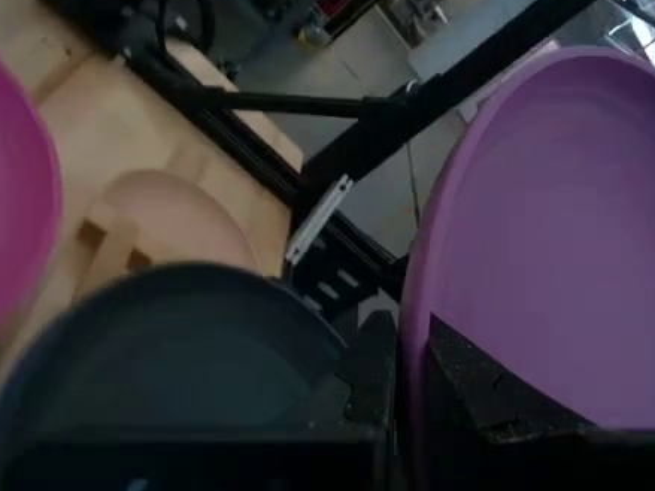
camera to point (525,238) distance pls
About 14.8 centimetres
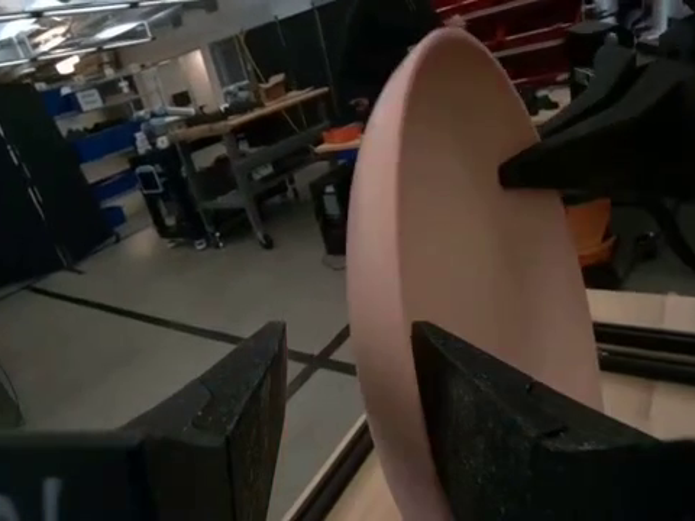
camera to point (340,284) distance pls
About 311.1 centimetres
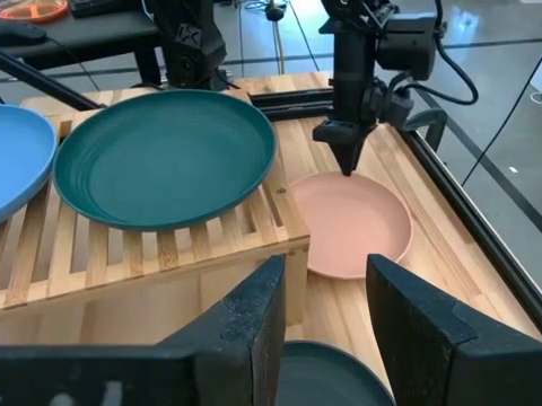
camera to point (471,282) distance pls
About 46.2 centimetres
